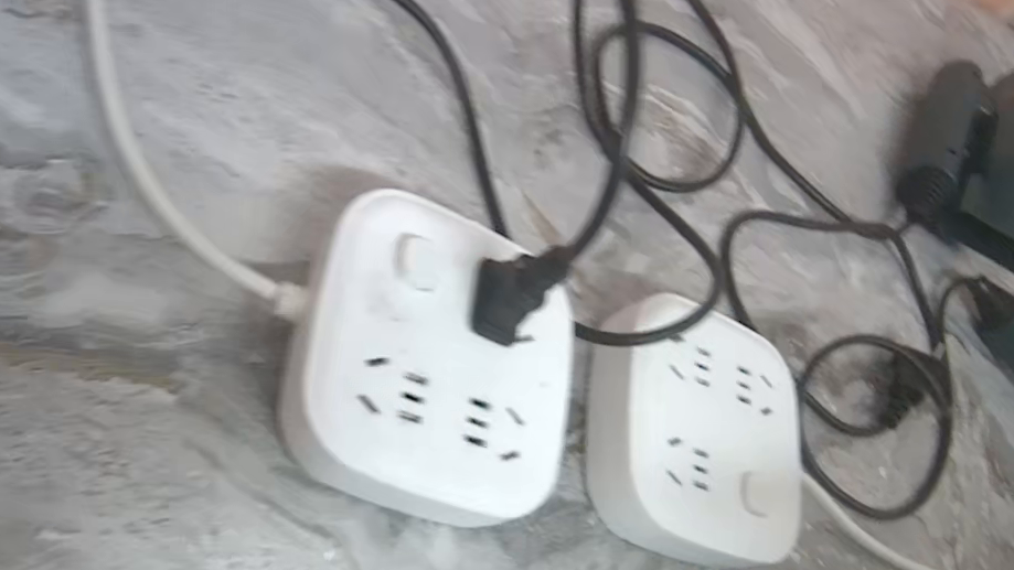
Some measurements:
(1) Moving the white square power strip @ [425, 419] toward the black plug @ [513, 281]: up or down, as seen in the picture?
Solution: up
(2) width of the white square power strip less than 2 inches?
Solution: no
